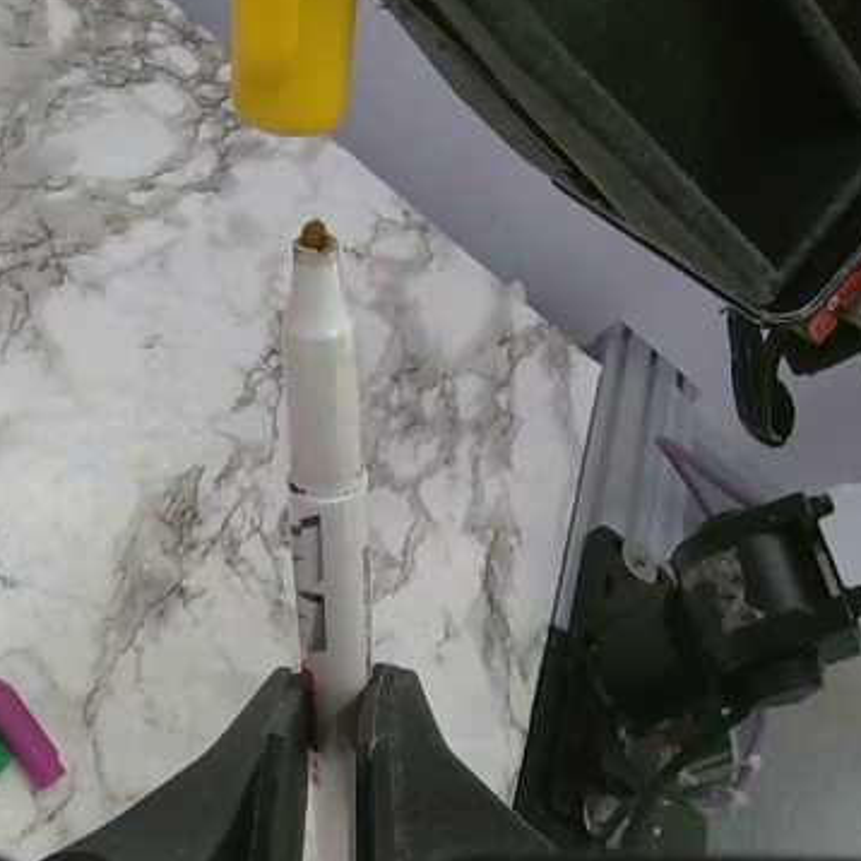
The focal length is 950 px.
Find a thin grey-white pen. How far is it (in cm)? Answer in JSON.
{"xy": [323, 441], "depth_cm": 11.1}
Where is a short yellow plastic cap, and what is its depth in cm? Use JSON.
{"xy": [294, 51], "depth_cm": 8.0}
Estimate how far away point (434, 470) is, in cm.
52.2
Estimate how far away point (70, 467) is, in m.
0.389
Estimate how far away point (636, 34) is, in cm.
9.5
